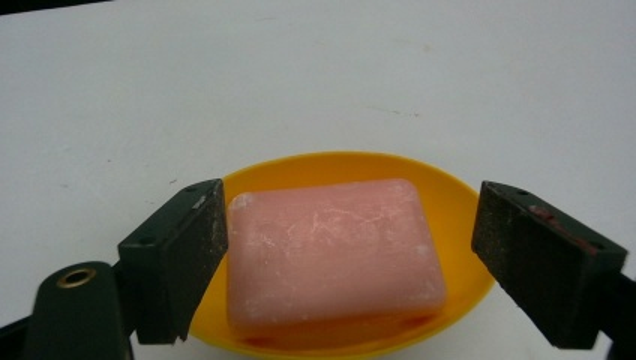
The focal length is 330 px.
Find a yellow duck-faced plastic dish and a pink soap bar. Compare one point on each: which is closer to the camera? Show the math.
Yellow duck-faced plastic dish: at (338, 167), depth: about 13.7 cm
Pink soap bar: at (332, 255), depth: about 11.5 cm
Comparison: 11.5 < 13.7
Answer: pink soap bar
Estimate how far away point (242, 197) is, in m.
0.126
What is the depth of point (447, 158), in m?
0.202
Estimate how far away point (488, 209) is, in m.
0.089
